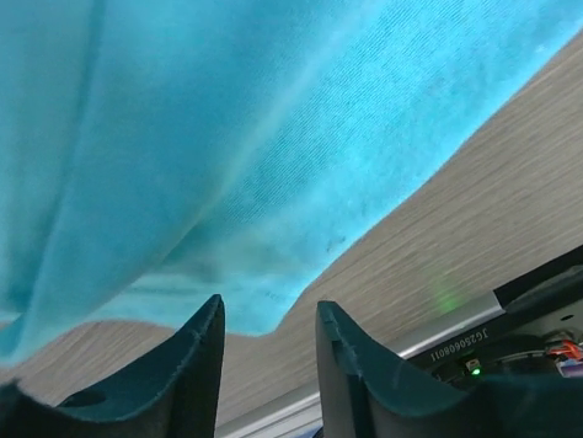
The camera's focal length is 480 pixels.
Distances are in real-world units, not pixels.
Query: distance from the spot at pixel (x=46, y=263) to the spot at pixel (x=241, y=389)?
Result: 0.151m.
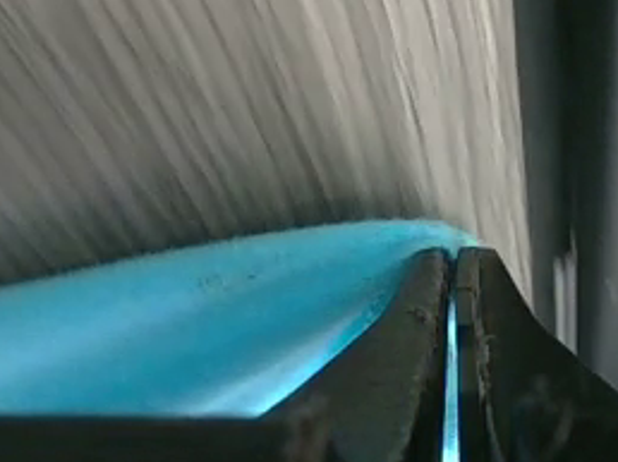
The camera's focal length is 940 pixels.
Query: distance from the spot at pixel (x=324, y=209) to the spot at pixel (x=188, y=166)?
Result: 0.027m.
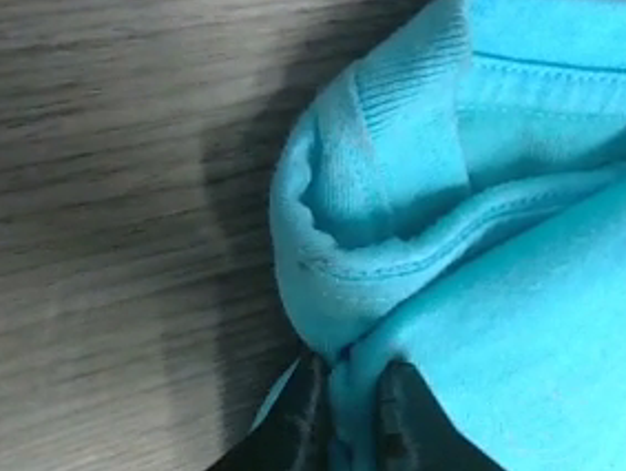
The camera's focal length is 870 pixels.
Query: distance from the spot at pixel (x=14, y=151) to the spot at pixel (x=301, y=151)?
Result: 0.039m.
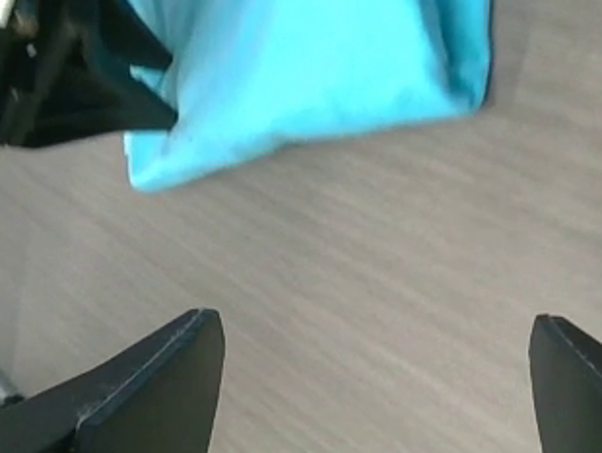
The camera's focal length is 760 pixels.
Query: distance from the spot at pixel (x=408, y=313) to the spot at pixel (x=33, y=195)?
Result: 0.332m.
